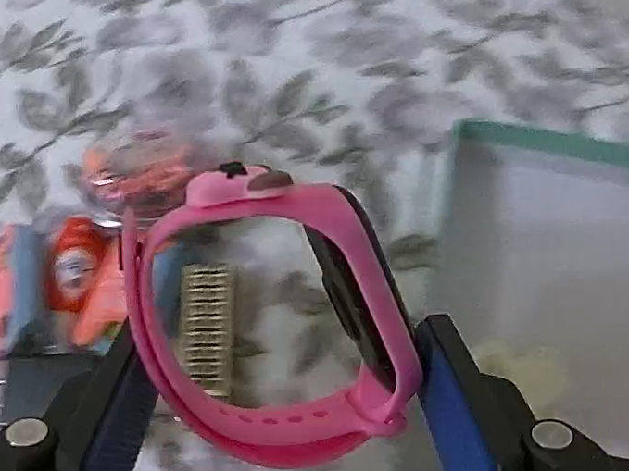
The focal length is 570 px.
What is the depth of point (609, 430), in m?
0.210
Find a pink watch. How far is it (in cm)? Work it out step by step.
Position in the image: (306, 434)
Edges: (145, 366), (387, 267)
Apparent size = sqrt((387 - 145)^2 + (366 - 267)^2) = 261 px
True size: about 4.7 cm
Depth = focal length * true size / apparent size = 570 * 4.7 / 261 = 10.3 cm
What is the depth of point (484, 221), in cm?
27.8
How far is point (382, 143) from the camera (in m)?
0.315
